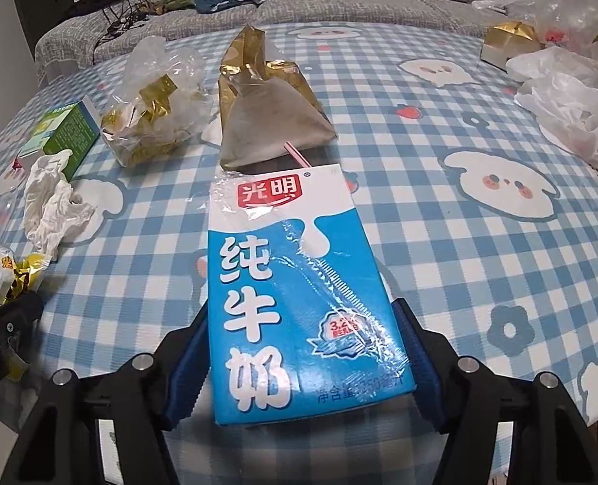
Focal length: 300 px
Query: how much further is the striped straw near <297, 154> than the milk carton near <292, 292> from the cam
1: 8 centimetres
2: 4 centimetres
Result: 1
Query: depth from camera for the sofa near <253, 10>
1: 36 centimetres
2: 77 centimetres
3: 362 centimetres
4: 167 centimetres
Result: 2
Query: How far is point <546, 168> from me, looking through this camera?
1: 6 centimetres
2: 10 centimetres
3: 19 centimetres
Result: 3
Query: camera to point <512, 256> longer than camera to point <262, 479>?
1: No
2: Yes
Result: 2
Query: Which of point <141, 289> or point <108, 445> is the shorter distance from the camera?
1: point <108, 445>
2: point <141, 289>
Result: 1
Query: Say how far the milk carton near <292, 292> is from point <108, 445>.
1: 59 centimetres
2: 28 centimetres
3: 13 centimetres
4: 126 centimetres
Result: 3
